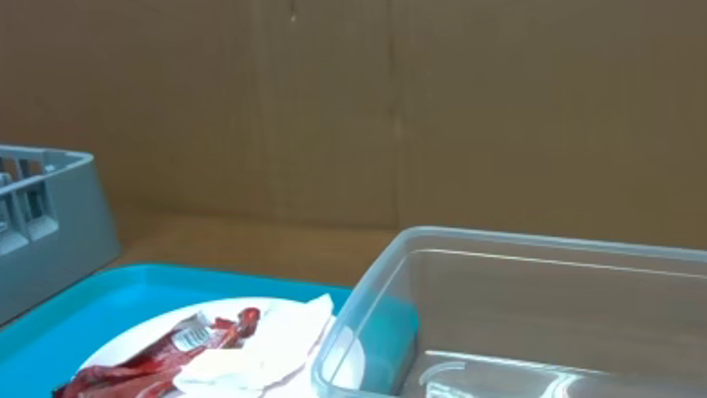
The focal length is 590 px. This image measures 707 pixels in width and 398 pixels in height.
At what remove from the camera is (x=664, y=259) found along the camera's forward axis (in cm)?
35.6

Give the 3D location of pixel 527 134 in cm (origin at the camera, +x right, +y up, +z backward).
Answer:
(17.4, 6.4, -57.6)

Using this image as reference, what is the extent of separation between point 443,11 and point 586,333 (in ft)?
1.081

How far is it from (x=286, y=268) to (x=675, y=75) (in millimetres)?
408

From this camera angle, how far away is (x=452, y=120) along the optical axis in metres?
0.595

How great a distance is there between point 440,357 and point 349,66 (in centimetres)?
31.9

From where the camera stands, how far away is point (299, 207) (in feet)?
2.265

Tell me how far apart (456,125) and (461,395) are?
0.982 ft

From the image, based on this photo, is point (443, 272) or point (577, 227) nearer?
point (443, 272)

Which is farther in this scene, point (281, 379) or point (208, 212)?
point (208, 212)

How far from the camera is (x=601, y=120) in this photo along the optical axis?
547mm

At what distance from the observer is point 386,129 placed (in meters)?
0.622

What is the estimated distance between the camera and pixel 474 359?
0.417 m

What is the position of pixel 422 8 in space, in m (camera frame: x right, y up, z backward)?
(0.067, 0.180, -0.565)

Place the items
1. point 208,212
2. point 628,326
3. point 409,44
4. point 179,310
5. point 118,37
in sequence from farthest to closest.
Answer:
point 208,212 > point 118,37 > point 409,44 > point 179,310 > point 628,326

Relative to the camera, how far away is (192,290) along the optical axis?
543 millimetres

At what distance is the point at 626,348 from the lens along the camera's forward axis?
0.379 m

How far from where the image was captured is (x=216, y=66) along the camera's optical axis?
0.658 m

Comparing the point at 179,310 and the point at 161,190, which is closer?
the point at 179,310

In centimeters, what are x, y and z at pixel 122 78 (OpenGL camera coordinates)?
(-25.4, 13.2, -70.3)

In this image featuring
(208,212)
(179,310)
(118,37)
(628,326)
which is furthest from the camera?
(208,212)

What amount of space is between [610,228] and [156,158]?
522 millimetres

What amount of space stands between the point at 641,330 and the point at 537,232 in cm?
24.1
